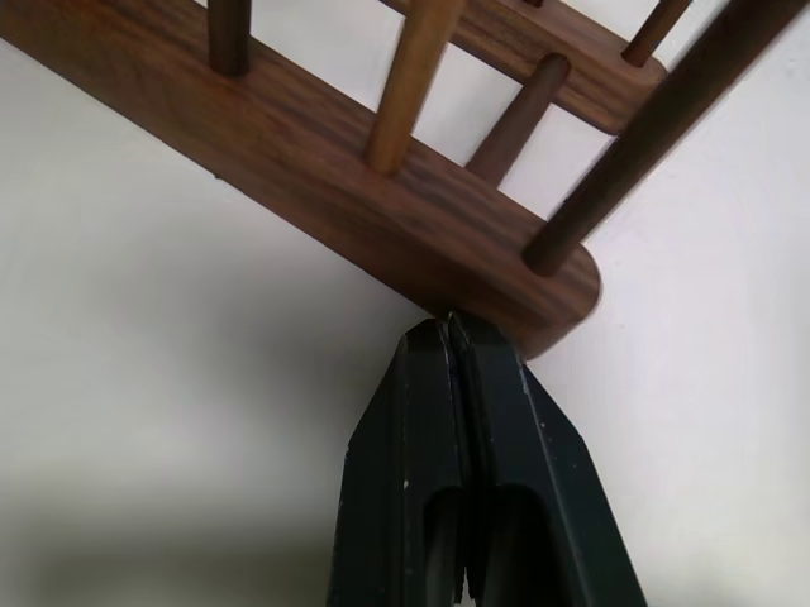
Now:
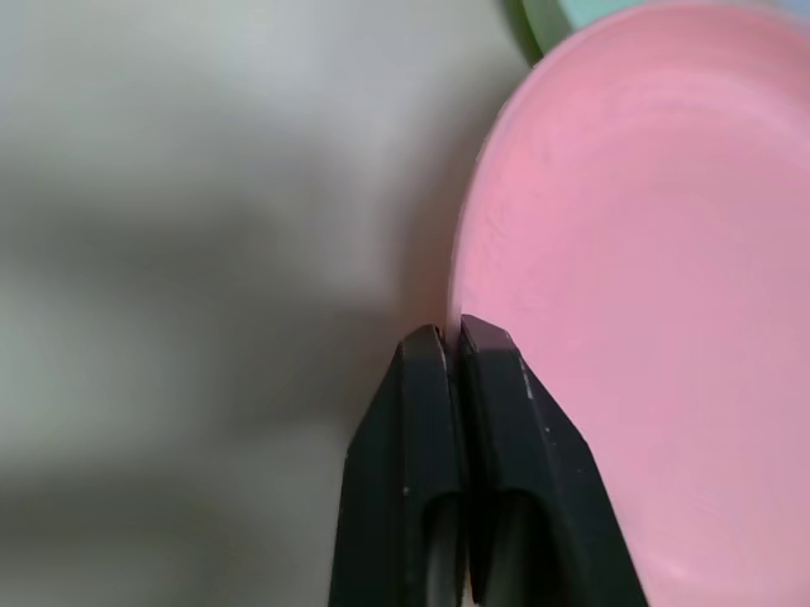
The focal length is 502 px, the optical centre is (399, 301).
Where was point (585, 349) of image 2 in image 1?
out of view
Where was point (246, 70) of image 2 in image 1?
[783, 411]
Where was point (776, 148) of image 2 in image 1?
out of view
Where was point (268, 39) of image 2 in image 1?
[790, 369]
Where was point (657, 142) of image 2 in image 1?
out of view
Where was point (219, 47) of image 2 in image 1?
[755, 386]
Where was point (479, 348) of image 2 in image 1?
on the gripper
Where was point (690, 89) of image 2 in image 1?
out of view
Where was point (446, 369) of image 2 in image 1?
on the gripper
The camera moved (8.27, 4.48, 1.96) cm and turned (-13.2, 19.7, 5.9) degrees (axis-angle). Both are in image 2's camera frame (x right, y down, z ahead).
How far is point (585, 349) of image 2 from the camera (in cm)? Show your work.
In image 1: out of view, so can't triangulate
Depth by eye ~ 12.5 cm
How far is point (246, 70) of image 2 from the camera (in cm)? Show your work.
In image 1: (783, 411)
Lens distortion: small
Without the rotation = (783, 411) rotated by (13.2, -19.7, -5.9) degrees = (558, 260)
Parallax in x = 558 - 246 = 312 px
Pixels from centre = 558 - 399 = 159 px
Depth = (focal length * move right - pixels from centre * move ahead) / parallax = (502 * 8.27 - 159 * 1.96) / 312 = (4151.54 - 311.64) / 312 = 3839.9 / 312 = 12.3 cm
